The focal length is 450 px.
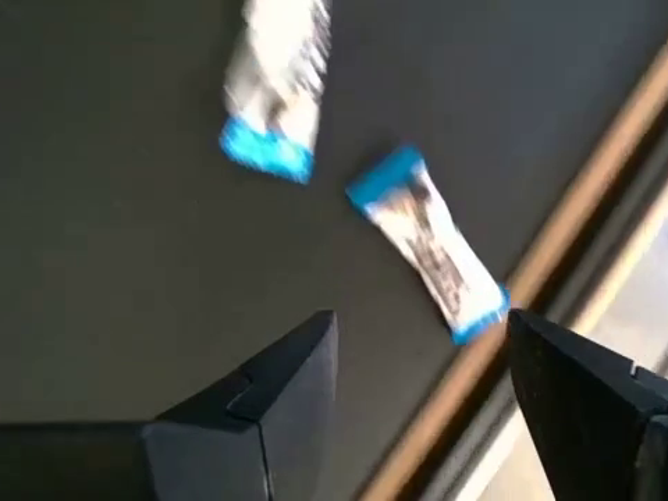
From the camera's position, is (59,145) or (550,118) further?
(550,118)

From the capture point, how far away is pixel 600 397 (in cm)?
6.3

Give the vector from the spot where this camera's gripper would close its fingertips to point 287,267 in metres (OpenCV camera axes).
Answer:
(-0.042, -0.011, 0.086)

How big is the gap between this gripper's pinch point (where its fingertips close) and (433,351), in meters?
0.116

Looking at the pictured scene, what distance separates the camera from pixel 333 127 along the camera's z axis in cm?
18.5

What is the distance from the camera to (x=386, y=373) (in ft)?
0.698

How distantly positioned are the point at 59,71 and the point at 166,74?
0.110 ft

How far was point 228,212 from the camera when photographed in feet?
0.603

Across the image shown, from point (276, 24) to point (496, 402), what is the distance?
19.4 centimetres

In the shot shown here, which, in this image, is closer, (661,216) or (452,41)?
(452,41)

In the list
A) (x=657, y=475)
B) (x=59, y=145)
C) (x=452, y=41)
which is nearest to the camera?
(x=657, y=475)

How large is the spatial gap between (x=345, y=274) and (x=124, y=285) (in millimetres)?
87

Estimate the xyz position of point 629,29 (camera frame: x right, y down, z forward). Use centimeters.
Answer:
(14.5, -10.9, 20.4)

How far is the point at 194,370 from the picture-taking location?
0.193 metres

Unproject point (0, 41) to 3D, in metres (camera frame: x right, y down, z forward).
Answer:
(-0.107, -0.068, 0.158)

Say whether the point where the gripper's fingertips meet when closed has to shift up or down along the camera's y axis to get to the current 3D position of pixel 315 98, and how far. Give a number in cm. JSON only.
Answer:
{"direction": "up", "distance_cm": 7.5}

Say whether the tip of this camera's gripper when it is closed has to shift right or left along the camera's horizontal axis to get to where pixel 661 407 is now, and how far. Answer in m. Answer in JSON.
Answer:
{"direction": "right", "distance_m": 0.021}

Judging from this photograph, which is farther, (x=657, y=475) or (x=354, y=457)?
(x=354, y=457)

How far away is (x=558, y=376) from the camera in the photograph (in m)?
0.076

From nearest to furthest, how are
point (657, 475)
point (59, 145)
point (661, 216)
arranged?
point (657, 475)
point (59, 145)
point (661, 216)

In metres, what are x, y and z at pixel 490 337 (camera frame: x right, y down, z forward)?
(0.079, 0.044, 0.219)

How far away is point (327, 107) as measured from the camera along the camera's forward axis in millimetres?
183

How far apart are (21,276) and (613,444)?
190 mm

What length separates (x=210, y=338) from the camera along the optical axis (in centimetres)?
19.2

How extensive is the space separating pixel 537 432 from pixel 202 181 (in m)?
0.145

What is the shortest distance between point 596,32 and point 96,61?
0.214 metres

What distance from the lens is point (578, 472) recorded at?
0.070m
